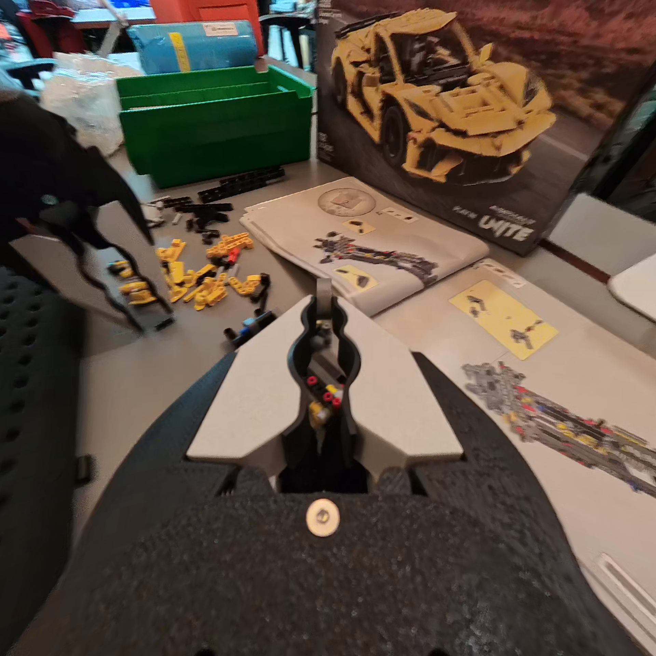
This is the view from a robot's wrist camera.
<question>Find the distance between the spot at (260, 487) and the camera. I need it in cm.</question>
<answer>6</answer>
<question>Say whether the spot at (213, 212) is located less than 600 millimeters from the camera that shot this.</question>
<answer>yes</answer>
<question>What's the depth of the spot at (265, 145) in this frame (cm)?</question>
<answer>45</answer>
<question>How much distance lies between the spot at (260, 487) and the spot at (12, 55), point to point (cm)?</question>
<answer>632</answer>
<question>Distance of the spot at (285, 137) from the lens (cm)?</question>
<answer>46</answer>
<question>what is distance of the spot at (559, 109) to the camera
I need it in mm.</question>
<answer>242</answer>
